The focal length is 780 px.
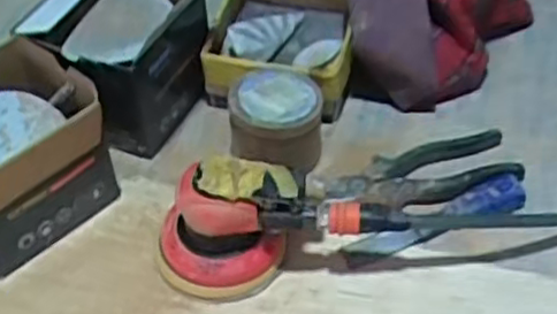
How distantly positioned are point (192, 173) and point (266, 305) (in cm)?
12.0

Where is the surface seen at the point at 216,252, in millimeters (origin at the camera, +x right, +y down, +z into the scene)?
(-49, 76, 616)

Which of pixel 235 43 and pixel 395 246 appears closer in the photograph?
pixel 395 246

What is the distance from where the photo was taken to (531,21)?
2.598 ft

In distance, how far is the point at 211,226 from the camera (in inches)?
23.67

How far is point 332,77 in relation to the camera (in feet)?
2.334

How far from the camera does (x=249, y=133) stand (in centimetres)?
66.0

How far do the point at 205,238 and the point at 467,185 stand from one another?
227 mm

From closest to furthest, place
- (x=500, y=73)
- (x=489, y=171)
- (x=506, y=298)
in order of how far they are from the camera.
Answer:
(x=506, y=298) → (x=489, y=171) → (x=500, y=73)

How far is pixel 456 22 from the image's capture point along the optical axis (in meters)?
0.717

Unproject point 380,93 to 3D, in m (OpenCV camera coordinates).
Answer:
(0.096, -0.060, 0.741)

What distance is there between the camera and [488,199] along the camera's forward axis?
2.117ft

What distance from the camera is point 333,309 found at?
23.99 inches

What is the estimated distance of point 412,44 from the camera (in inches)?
27.77

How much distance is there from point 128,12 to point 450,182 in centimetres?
35.2

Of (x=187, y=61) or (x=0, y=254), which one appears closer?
(x=0, y=254)

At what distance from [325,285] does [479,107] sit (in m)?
0.231

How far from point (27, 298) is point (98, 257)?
0.216 feet

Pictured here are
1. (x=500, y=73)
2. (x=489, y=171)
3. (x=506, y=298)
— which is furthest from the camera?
(x=500, y=73)

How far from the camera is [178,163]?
28.34 inches

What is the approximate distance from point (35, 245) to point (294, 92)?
253 mm

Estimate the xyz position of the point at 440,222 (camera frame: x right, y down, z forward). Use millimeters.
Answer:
(125, 51, 603)
